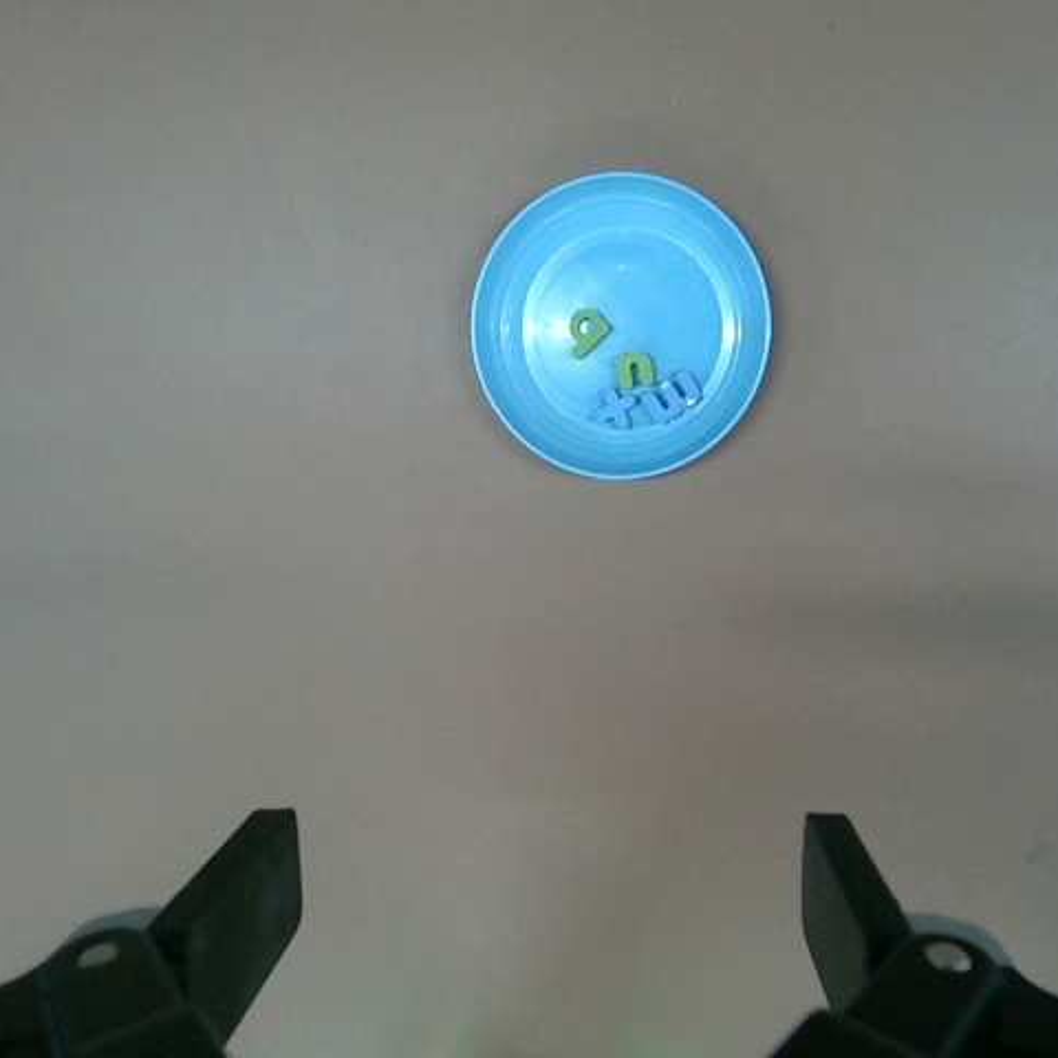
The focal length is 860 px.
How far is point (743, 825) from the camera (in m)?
0.65
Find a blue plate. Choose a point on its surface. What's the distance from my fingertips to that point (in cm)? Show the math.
Where the fingertips would meet: at (550, 861), depth ≈ 16.4 cm
Blue plate: at (620, 320), depth ≈ 58.2 cm
Ahead = object depth − fingertip depth = 58.2 − 16.4 = 41.8 cm
Right of the fingertips ≈ 2.1 cm
Down from the fingertips ≈ -21.1 cm
Distance = √(ahead² + right² + down²) = √(41.8² + 2.1² + (-21.1)²) = 46.9 cm
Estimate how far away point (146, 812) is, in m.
0.68
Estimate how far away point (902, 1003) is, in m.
0.10
